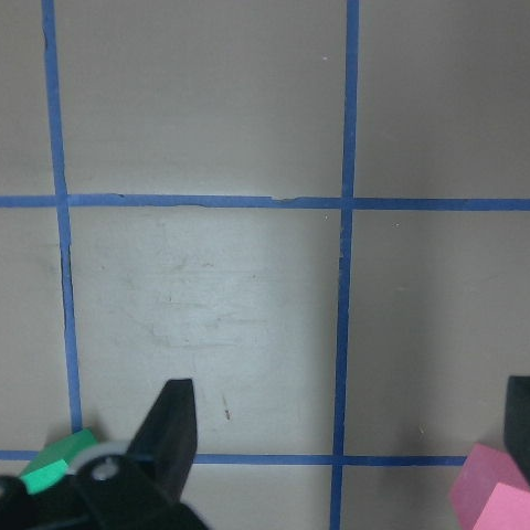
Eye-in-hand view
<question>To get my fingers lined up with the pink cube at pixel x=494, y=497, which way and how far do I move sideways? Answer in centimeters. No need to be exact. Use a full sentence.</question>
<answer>Laterally, the pink cube at pixel x=494, y=497 lies away from the gripper tips by 13 cm right.</answer>
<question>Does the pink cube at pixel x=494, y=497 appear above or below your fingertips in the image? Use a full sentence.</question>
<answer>The pink cube at pixel x=494, y=497 appears below the fingertips in the image.</answer>
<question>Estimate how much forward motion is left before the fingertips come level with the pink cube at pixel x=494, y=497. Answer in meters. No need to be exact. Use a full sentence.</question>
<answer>To be level with the pink cube at pixel x=494, y=497, the gripper must still advance 0.23 m.</answer>
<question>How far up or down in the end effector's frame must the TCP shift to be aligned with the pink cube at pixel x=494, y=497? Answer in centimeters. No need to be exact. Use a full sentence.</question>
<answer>For the arm to point straight at the pink cube at pixel x=494, y=497, its up/down shift in the end effector's frame is 20 cm down.</answer>
